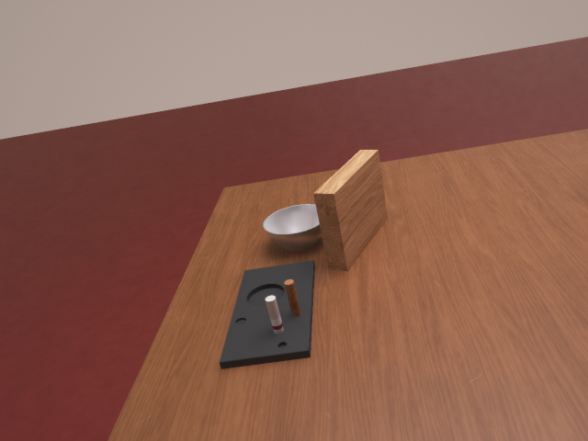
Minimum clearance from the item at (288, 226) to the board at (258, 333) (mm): 36
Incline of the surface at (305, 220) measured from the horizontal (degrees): 59
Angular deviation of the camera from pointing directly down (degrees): 65
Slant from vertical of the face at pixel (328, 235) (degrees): 0
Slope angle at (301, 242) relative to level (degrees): 60
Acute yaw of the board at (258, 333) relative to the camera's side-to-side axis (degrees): 86
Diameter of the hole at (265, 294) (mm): 52
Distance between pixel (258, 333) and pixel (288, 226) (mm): 270
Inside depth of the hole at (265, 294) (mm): 7
